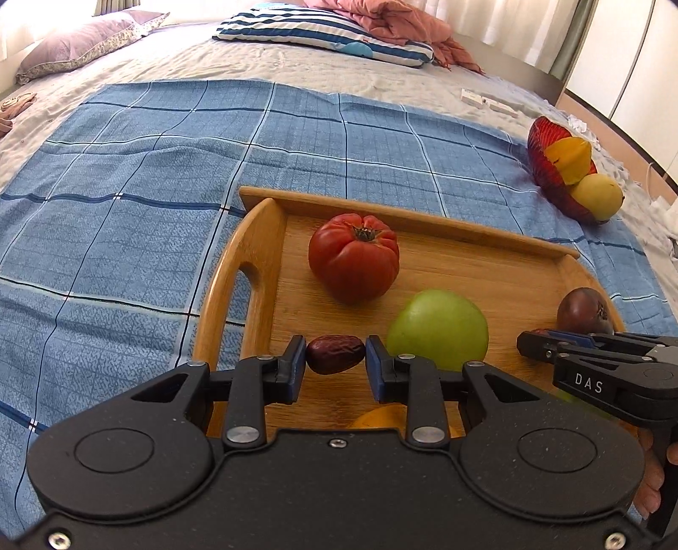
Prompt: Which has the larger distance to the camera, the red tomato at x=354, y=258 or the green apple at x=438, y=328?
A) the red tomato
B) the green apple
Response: A

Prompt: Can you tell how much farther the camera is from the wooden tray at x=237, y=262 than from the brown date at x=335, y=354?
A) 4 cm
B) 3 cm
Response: A

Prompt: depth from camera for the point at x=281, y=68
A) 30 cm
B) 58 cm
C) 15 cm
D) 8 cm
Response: B

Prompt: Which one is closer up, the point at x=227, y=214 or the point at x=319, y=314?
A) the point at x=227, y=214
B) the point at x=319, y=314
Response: B

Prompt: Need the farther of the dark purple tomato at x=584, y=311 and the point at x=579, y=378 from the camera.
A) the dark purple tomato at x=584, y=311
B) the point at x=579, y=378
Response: A

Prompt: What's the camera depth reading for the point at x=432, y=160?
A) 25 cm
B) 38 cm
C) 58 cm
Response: B

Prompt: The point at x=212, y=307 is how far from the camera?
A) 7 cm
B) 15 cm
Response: B

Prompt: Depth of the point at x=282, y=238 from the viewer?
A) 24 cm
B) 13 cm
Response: A

